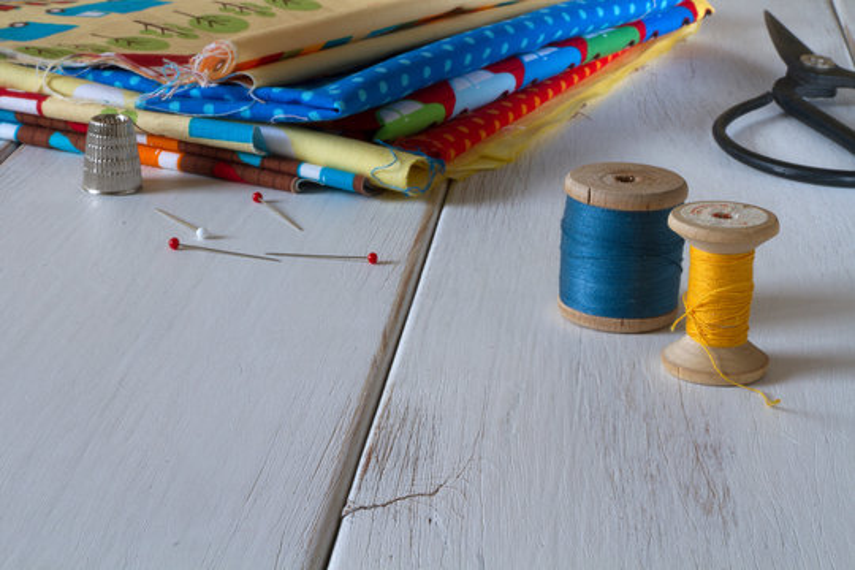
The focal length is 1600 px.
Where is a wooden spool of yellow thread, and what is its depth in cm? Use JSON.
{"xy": [719, 293], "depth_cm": 36.4}
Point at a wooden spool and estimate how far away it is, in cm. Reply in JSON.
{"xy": [721, 241], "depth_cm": 35.6}
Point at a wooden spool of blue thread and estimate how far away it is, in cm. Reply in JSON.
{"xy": [611, 217], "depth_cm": 38.0}
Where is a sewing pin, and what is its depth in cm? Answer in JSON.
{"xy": [331, 257], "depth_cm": 43.5}
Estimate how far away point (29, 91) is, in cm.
54.6
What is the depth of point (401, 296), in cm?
40.9
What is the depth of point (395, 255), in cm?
43.7
